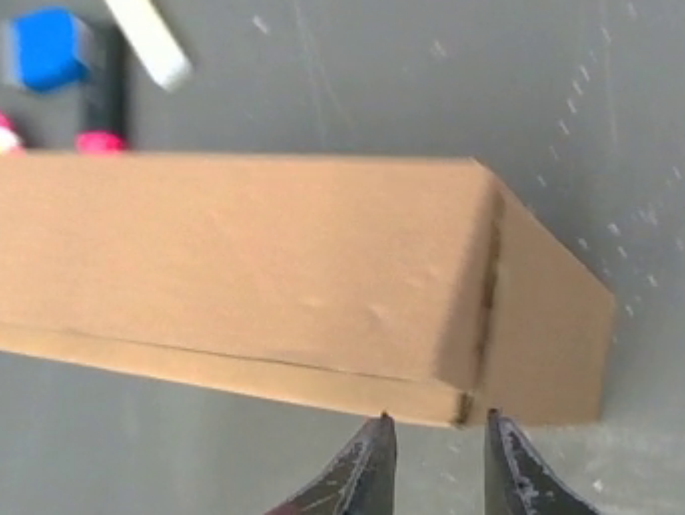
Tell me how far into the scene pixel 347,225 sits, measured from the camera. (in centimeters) 20.2 cm
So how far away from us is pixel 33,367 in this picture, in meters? 0.506 m
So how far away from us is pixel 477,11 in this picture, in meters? 0.406 m
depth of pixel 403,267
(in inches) 7.5 in
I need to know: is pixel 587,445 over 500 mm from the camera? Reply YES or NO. NO
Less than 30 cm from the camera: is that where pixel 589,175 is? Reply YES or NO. NO
